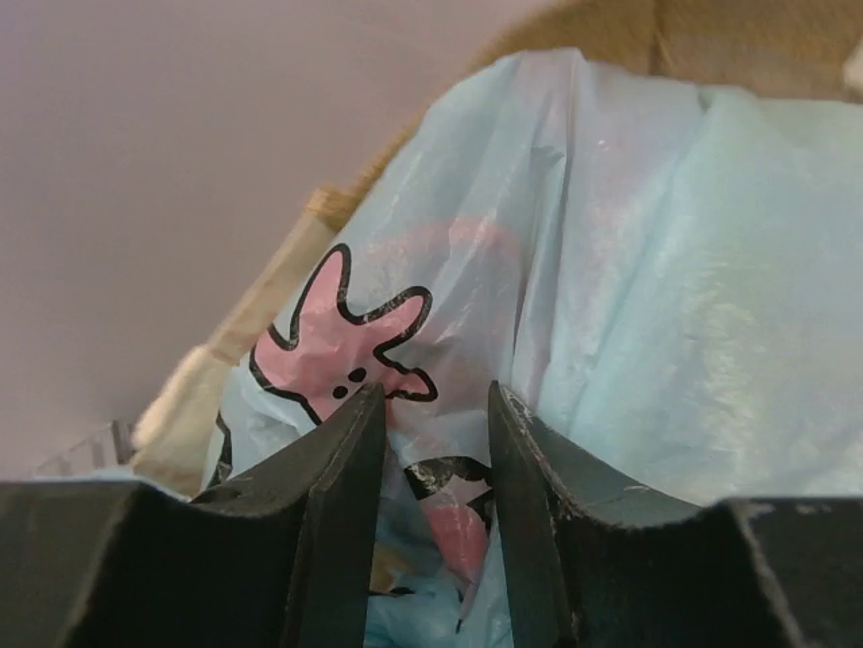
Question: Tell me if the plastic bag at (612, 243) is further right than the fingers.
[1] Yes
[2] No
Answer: [1] Yes

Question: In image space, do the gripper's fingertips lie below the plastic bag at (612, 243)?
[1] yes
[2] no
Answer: [1] yes

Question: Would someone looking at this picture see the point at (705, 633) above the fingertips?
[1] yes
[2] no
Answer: [2] no

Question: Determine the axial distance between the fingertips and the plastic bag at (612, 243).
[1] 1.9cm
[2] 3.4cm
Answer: [1] 1.9cm

